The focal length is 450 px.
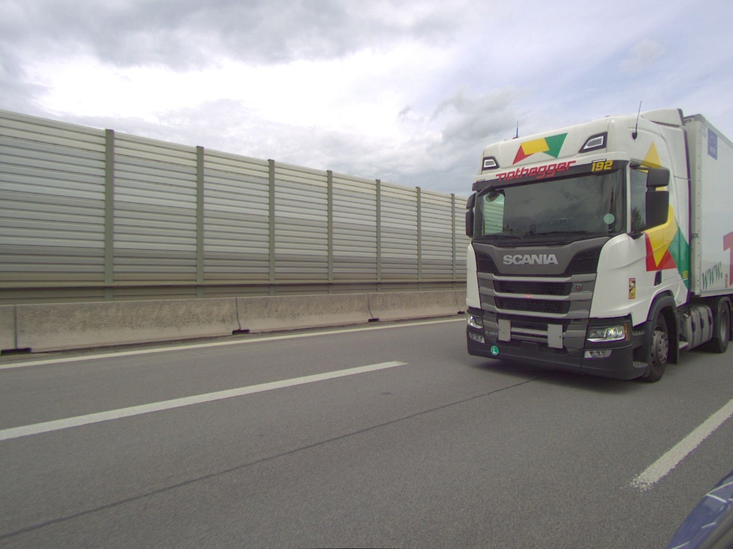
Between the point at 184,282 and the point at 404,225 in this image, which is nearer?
the point at 184,282

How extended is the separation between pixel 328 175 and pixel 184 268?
5123mm

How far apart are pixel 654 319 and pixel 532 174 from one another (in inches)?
98.3

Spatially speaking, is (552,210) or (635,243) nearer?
(635,243)

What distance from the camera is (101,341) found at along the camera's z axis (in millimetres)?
8175

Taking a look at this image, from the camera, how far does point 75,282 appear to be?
924cm

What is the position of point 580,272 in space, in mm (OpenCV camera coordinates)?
(2820, -20, 6079)

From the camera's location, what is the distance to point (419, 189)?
16.3m

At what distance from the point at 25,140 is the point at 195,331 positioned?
15.9ft

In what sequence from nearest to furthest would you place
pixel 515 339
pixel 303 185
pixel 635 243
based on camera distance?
pixel 635 243
pixel 515 339
pixel 303 185

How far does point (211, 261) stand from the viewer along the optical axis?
36.7 ft

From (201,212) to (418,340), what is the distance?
6.01 m

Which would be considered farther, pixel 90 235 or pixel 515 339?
pixel 90 235

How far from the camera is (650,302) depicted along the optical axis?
237 inches

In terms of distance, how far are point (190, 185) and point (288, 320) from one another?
3934mm

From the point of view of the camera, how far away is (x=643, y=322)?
6.03 meters

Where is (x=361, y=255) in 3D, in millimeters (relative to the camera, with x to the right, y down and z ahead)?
(-172, -599, 14455)

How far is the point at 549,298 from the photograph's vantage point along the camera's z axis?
6.55 metres

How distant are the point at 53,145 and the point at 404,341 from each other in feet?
26.7

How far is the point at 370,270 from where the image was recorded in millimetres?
14701

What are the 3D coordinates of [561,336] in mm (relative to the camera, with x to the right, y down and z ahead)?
(2659, 822, 6292)

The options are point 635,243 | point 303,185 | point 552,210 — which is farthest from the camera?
point 303,185

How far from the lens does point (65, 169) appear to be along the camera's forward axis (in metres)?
9.14
